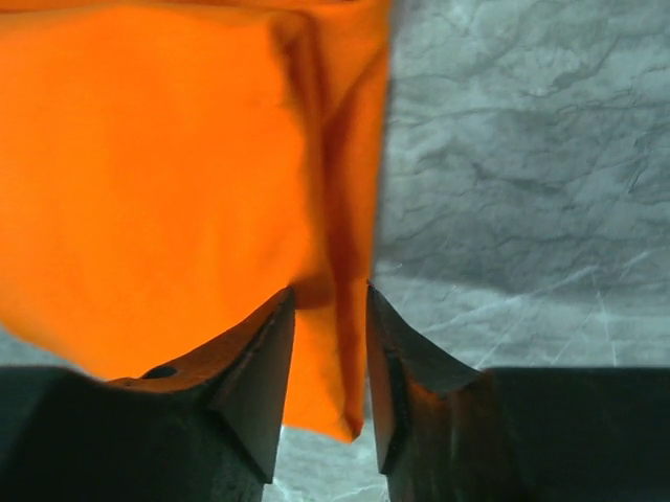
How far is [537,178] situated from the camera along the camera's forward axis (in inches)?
4.87

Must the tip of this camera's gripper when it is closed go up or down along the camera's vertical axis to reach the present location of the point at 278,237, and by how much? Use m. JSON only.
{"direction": "up", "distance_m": 0.022}

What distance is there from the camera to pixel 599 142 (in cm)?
11.3

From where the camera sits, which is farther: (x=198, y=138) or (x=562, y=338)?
(x=562, y=338)

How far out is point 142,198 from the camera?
14.9 cm

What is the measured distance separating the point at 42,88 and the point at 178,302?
0.299 feet

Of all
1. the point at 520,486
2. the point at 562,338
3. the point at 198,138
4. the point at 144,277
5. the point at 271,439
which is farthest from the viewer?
the point at 144,277

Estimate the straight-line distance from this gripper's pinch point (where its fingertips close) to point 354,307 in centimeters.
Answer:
2.1

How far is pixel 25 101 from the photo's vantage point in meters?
0.136

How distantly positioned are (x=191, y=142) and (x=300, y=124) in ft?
0.126

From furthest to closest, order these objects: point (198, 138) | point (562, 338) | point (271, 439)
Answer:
point (562, 338) → point (198, 138) → point (271, 439)

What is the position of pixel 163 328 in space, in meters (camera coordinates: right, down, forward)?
(-0.082, 0.037, 0.188)

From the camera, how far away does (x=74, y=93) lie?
0.426 feet

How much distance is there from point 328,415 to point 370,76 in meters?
0.152

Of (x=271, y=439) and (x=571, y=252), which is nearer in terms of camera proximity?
(x=271, y=439)

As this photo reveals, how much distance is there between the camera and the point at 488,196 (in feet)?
0.432

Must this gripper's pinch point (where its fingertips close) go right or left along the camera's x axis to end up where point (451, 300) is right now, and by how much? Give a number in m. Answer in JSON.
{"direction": "right", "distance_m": 0.047}

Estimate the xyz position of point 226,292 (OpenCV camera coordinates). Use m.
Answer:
(-0.046, 0.017, 0.163)

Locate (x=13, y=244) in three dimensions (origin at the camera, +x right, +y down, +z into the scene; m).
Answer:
(-0.148, -0.002, 0.182)

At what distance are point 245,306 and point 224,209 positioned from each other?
0.142 ft

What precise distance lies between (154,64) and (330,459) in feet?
0.773

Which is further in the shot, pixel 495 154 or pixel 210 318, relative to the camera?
pixel 210 318

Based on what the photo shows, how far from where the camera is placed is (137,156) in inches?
5.47

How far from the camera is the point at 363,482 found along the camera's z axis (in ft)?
0.848

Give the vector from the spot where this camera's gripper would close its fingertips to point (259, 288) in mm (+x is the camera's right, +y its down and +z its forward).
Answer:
(-27, -4, 8)

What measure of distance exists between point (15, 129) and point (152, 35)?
7.2 centimetres

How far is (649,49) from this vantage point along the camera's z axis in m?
0.099
